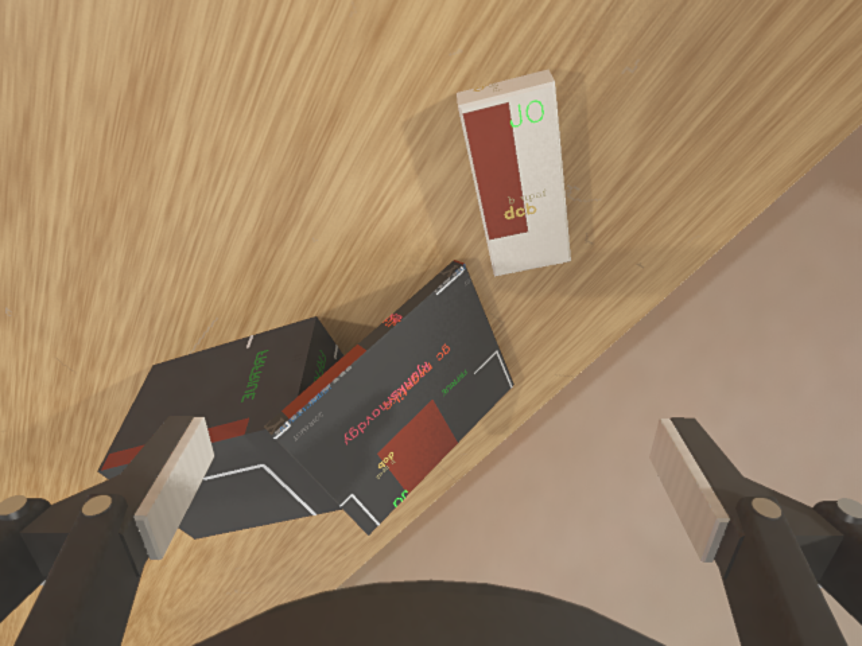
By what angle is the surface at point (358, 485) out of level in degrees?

41

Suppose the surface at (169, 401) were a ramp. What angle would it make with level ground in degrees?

90

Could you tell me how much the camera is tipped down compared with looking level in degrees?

48

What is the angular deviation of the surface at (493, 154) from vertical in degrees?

90

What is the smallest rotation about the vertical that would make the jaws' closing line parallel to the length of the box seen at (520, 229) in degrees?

76

